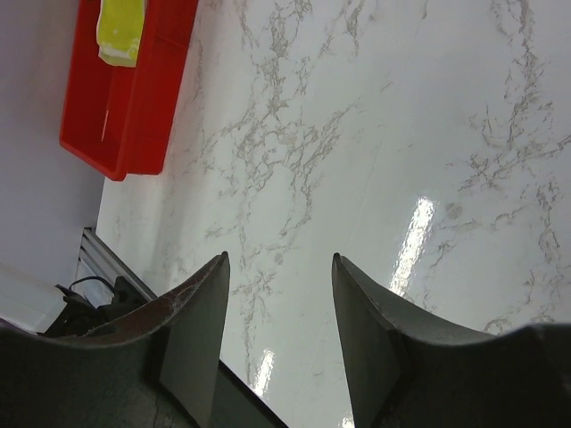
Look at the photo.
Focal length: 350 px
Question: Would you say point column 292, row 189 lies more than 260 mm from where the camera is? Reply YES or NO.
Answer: YES

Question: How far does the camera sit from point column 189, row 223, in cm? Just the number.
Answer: 52

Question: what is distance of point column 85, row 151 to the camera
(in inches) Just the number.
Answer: 25

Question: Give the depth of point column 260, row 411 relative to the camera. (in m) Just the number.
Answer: 0.41

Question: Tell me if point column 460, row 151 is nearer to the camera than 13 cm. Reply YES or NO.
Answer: NO

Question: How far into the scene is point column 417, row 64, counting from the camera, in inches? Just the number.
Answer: 12

